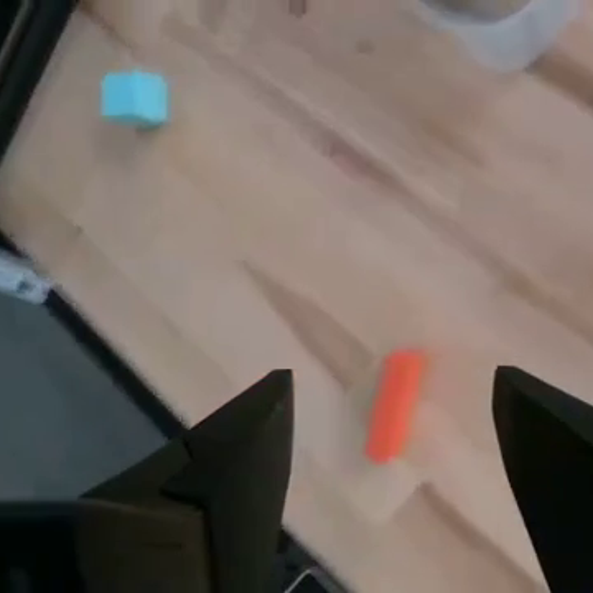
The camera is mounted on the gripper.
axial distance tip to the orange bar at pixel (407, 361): 18.4 centimetres
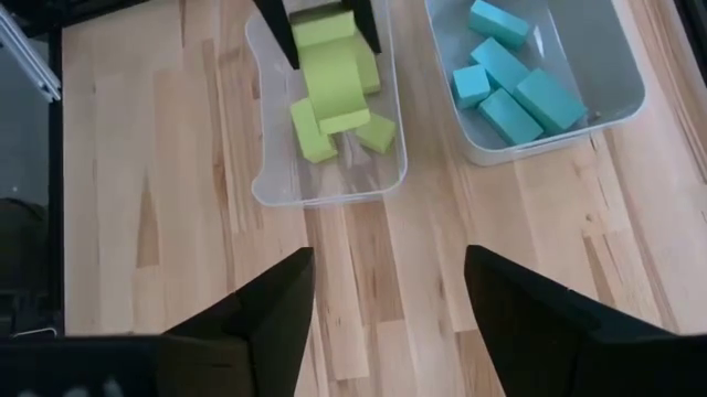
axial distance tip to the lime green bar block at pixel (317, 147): 26.5 centimetres
